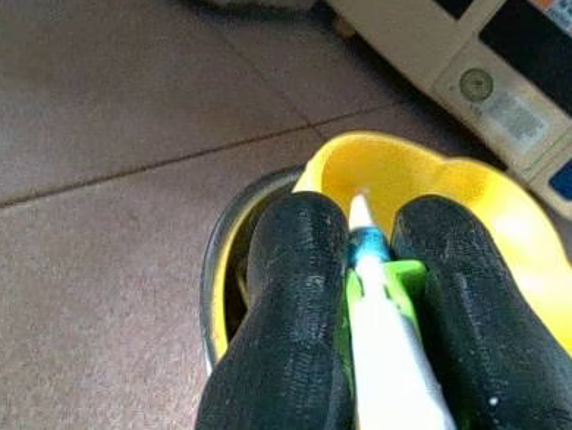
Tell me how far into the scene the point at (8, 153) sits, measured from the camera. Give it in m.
approximately 0.181 m
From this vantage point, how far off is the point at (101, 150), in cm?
approximately 20.2 cm
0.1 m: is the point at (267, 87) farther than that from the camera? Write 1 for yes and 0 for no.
1
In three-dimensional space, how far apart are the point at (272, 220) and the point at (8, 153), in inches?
approximately 4.7 in
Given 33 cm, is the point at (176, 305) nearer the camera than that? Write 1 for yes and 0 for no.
1
